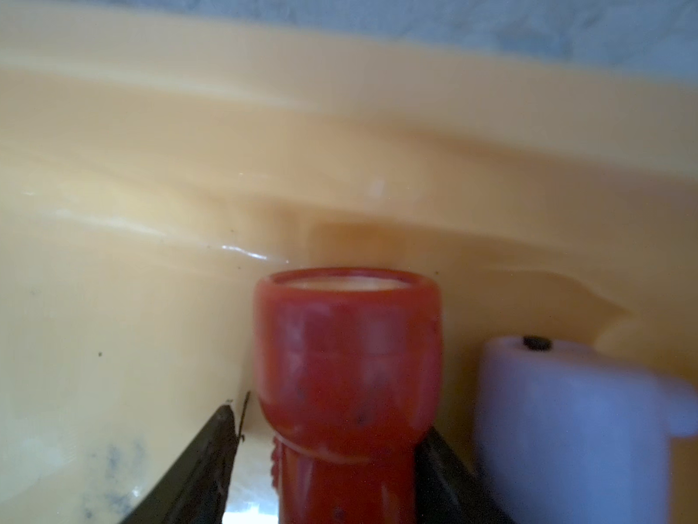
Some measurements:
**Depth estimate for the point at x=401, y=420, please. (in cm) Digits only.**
6.7

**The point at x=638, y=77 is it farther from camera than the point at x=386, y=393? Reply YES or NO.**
YES

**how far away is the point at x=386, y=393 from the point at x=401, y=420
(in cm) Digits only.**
0.7

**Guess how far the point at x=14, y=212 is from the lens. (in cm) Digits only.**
9.1

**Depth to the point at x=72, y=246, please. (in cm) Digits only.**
9.3

